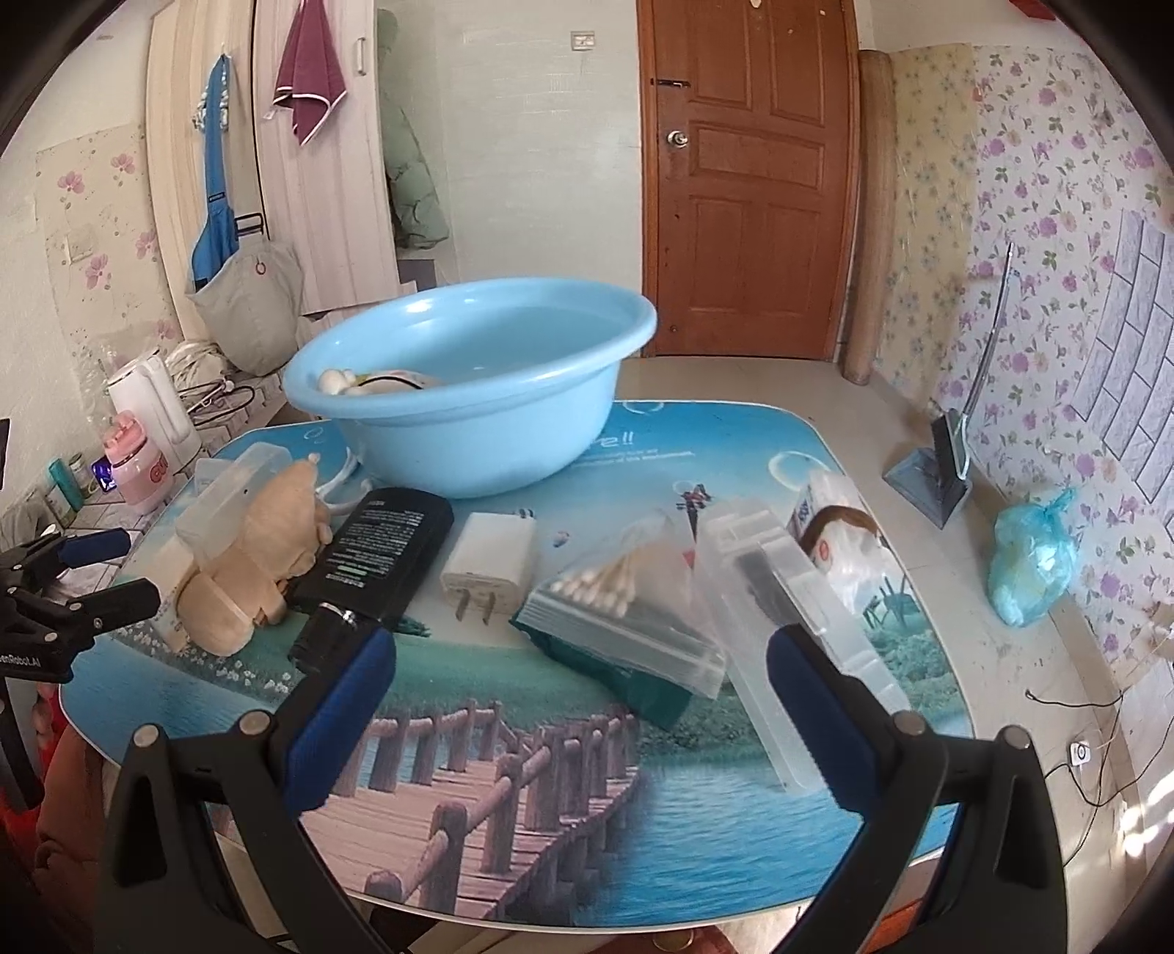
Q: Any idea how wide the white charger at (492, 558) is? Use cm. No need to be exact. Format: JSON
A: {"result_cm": 4}
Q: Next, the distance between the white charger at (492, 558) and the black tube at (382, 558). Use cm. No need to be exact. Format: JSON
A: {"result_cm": 6}
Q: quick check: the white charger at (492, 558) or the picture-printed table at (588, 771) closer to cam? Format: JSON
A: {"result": "picture-printed table"}
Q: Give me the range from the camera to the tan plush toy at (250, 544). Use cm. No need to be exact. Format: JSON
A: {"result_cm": 18}
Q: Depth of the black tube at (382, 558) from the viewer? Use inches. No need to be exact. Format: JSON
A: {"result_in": 8}
